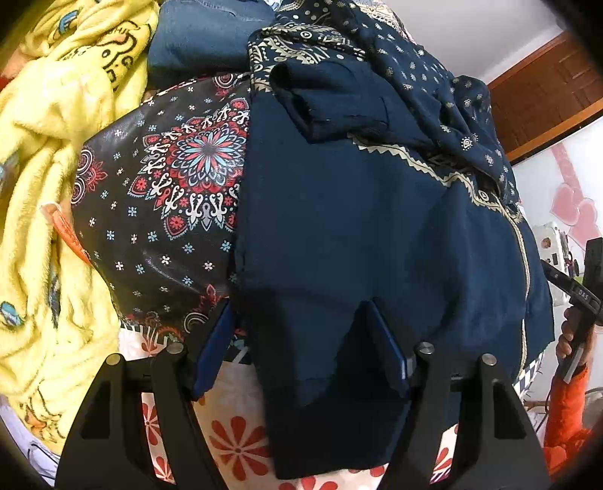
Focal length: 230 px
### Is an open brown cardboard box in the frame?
no

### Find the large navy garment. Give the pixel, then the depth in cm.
358,210, 12.7 cm

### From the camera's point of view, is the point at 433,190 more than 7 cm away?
yes

